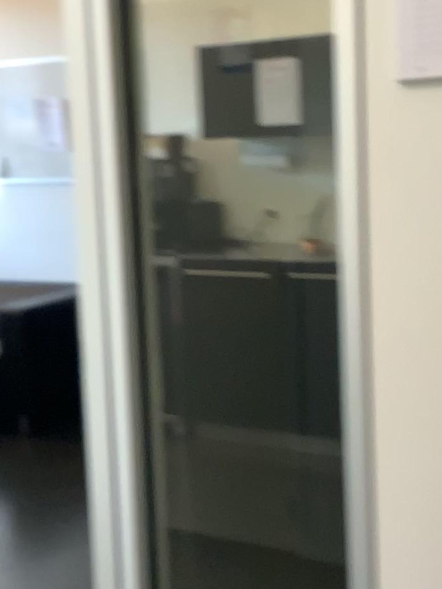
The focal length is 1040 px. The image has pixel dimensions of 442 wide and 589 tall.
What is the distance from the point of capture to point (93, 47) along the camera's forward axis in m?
1.70

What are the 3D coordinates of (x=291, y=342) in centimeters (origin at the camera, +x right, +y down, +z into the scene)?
(31, 21, 463)

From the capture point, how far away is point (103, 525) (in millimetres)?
1812

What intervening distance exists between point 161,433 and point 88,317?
23 centimetres

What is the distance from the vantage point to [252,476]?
4.34 meters

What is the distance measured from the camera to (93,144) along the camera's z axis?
171cm

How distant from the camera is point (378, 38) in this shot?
1.41 m

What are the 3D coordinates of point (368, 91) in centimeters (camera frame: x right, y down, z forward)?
(20, -28, 143)

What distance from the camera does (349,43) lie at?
56.2 inches

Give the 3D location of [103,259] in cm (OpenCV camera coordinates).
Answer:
(-19, -6, 173)

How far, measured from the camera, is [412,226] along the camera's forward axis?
1432 mm

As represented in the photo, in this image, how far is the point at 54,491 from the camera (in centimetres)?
439

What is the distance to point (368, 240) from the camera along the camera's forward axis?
4.82 ft
